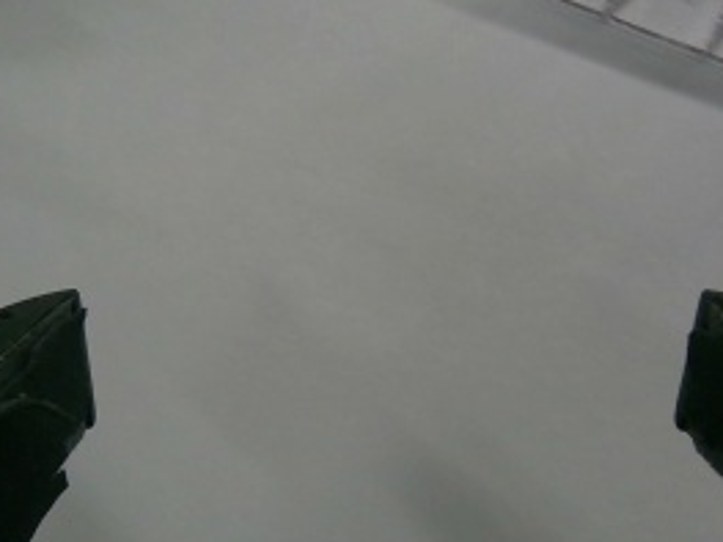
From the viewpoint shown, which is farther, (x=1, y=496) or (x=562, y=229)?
(x=562, y=229)

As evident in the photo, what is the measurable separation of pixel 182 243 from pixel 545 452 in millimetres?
135

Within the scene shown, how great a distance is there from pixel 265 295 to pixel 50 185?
10.8 cm

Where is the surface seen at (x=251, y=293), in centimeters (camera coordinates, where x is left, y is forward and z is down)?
(3.6, 19.6, 0.7)

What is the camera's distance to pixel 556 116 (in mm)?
226

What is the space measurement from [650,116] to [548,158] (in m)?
0.04

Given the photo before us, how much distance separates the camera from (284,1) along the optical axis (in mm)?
284

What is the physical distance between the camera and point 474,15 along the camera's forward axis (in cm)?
26.4

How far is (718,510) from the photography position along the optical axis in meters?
0.15

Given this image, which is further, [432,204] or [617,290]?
[432,204]

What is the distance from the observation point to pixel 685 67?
23.4 centimetres

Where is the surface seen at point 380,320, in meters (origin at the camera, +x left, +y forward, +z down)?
(-0.006, 0.186, 0.015)

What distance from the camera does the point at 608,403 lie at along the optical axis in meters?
0.17

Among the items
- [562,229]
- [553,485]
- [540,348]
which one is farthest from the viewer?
[562,229]

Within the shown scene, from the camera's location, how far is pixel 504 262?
0.19 meters

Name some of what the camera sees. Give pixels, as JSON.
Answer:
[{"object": "clear box", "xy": [710, 9]}]

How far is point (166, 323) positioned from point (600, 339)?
13.4cm

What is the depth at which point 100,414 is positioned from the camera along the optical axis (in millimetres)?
177
